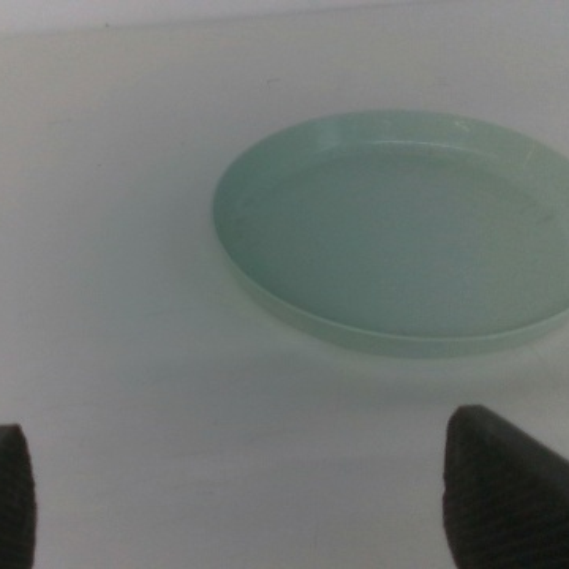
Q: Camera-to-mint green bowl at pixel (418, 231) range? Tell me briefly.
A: Roughly 0.360 m from the viewpoint.
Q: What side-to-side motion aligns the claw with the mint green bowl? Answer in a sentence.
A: It's 0.096 m right.
